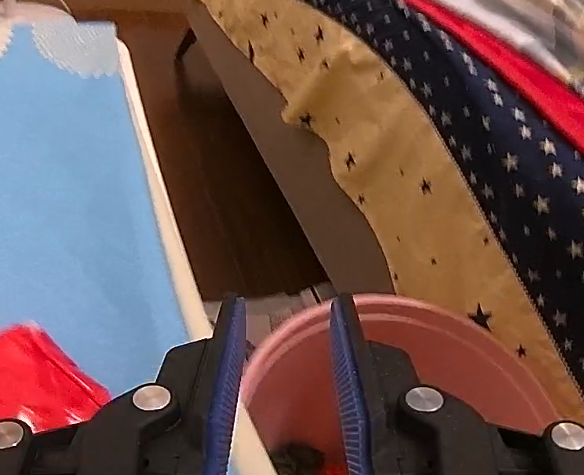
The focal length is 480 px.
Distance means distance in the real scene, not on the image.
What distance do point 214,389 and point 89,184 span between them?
0.875 ft

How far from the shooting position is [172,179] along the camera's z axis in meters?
0.905

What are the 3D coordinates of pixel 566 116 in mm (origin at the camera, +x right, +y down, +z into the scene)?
(216, -90, 328)

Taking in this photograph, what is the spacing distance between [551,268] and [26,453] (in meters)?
0.334

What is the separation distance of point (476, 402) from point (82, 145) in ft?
1.239

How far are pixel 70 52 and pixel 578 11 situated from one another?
52.3 centimetres

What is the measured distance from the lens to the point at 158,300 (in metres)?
0.256

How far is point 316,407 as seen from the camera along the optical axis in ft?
1.392

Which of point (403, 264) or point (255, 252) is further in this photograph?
point (255, 252)

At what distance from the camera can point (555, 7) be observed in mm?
396

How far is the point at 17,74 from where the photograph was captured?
1.287 ft

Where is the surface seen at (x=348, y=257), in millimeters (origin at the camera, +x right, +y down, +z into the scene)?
(65, 24, 555)

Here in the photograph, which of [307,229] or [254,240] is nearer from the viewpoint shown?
[307,229]

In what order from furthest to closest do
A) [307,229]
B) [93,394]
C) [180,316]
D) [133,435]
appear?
[307,229], [180,316], [93,394], [133,435]

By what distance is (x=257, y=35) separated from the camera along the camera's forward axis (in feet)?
2.404

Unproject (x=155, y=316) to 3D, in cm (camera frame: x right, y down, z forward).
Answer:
(-7.2, 4.3, 24.9)

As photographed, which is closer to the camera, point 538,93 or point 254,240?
point 538,93

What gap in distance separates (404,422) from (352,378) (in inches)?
0.66

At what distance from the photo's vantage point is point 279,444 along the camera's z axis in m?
0.459

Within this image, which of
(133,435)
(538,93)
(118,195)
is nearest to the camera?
(133,435)

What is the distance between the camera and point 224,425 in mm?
84

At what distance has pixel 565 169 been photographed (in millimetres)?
299

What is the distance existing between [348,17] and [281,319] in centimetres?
40.3
